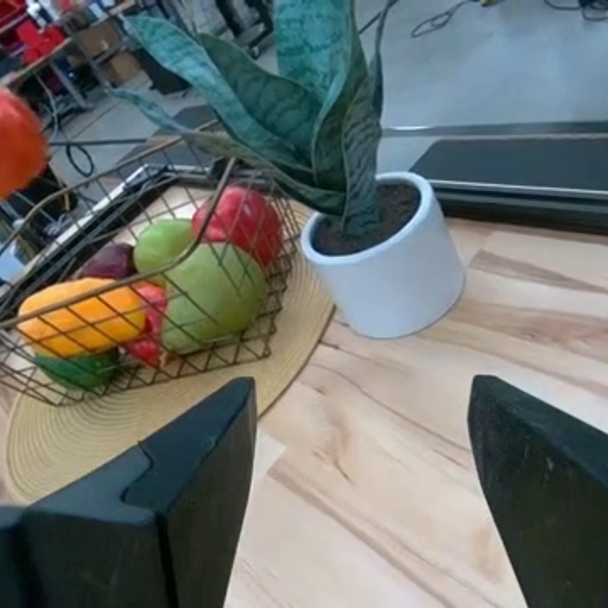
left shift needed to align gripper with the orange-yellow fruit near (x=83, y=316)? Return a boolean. True
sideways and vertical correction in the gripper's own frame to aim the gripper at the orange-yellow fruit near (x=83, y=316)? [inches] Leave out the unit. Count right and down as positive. [-7.4, 3.8]
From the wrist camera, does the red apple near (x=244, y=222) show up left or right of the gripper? left
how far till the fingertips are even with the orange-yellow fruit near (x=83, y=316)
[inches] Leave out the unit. 11.6
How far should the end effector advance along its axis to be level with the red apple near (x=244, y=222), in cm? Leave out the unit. 37.5
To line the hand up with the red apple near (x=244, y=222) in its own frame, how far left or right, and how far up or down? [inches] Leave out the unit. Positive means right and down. [-2.9, 1.6]
